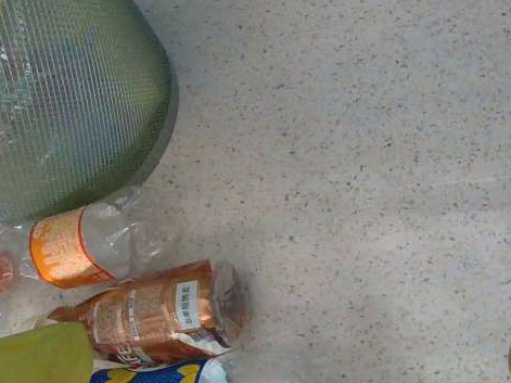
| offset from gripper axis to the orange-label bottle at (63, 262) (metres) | left by 0.155, then down by 0.098 |
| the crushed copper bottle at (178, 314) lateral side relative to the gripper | left |
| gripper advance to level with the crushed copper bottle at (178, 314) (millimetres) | 121 |
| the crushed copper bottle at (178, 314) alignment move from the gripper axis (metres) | left by 0.069, then down by 0.106 |
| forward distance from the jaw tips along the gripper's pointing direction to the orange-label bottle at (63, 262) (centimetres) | 16.1 |
